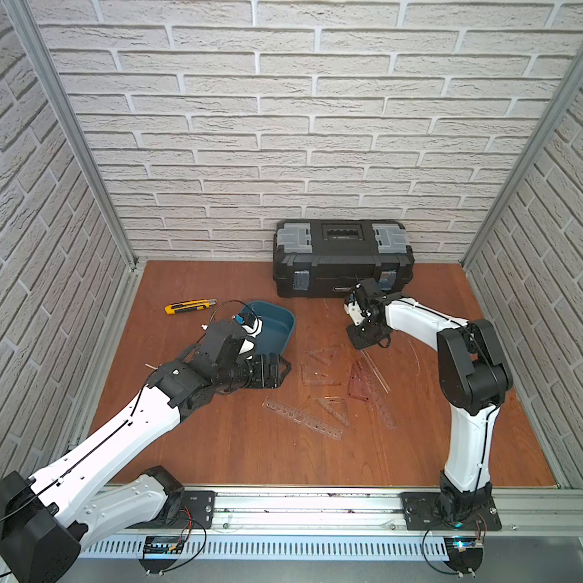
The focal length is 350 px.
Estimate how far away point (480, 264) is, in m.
1.203
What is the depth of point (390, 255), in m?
1.008
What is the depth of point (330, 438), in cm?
85.9
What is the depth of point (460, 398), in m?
0.554
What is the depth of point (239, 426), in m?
0.874
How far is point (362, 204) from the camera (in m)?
1.098
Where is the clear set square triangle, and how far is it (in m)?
(310, 376), 0.954 m
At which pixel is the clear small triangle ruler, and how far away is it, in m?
(336, 407), 0.903 m
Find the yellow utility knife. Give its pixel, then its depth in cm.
(186, 305), 109.7 cm
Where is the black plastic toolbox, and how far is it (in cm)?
(362, 258), 99.9 cm
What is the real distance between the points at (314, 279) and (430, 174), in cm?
45.3
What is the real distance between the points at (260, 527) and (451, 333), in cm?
56.3
